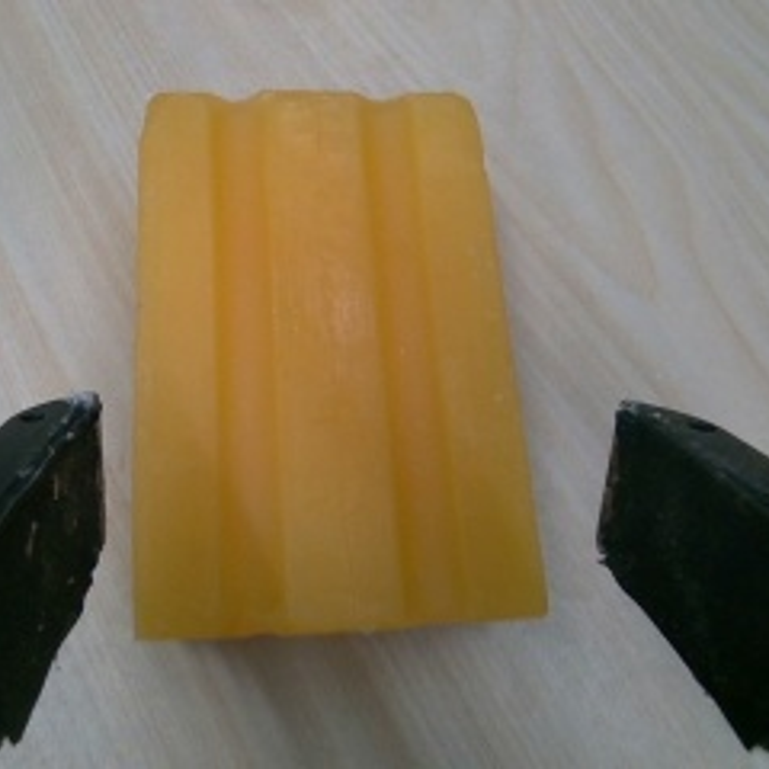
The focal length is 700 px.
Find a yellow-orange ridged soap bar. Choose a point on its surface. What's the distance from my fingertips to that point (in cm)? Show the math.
Where the fingertips would meet: at (339, 424), depth ≈ 11.2 cm
Yellow-orange ridged soap bar: at (334, 363), depth ≈ 13.0 cm
Ahead = object depth − fingertip depth = 13.0 − 11.2 = 1.8 cm
Right of the fingertips ≈ 0.1 cm
Down from the fingertips ≈ -1.0 cm
Straight-line distance = √(ahead² + right² + down²) = √(1.8² + 0.1² + (-1.0)²) = 2.1 cm
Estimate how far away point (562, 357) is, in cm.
16.6
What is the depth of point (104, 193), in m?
0.170
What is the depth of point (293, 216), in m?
0.137
